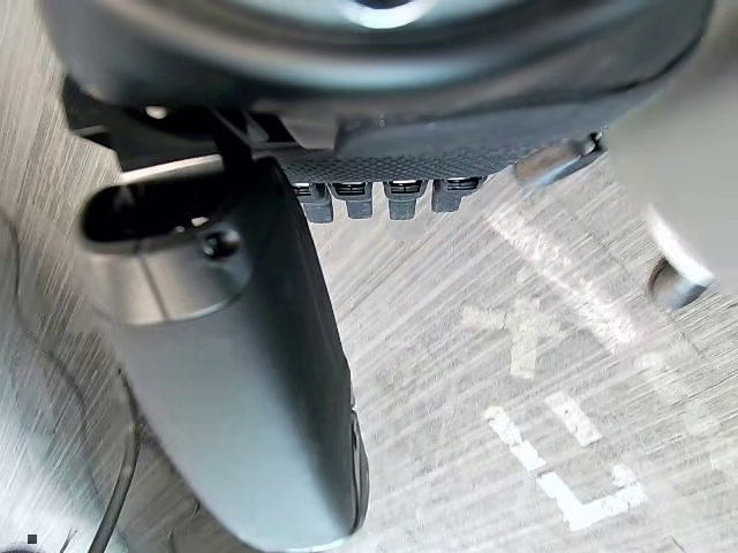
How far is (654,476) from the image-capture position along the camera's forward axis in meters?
0.59

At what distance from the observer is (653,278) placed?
0.51 m

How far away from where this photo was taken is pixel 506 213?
1.841 feet

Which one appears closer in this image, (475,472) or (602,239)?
(602,239)

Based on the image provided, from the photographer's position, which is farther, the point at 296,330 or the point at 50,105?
the point at 50,105

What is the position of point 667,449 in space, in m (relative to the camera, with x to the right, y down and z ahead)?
(0.481, 0.279, 0.567)

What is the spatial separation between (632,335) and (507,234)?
0.810ft

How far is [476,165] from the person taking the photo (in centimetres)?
8.3

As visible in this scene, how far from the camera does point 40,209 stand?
101.0cm

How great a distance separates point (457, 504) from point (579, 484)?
0.844 feet

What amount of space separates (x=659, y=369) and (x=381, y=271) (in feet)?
1.57

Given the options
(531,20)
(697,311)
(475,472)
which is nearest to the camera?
(531,20)

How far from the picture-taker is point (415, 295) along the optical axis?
0.66 m

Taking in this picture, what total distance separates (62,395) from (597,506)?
5.503 ft

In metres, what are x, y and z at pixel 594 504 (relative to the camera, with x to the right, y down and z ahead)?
(0.406, 0.415, 0.640)

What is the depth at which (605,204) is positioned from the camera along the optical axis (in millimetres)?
509

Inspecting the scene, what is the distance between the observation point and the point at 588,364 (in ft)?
1.90

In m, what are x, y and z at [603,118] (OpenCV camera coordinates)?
(0.038, -0.027, 0.058)

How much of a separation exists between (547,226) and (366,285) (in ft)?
1.11

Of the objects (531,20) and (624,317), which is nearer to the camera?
(531,20)

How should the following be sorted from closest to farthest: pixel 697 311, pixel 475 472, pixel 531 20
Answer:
pixel 531 20 → pixel 697 311 → pixel 475 472

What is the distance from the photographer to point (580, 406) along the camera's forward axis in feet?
1.98

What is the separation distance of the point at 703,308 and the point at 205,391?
0.67 metres
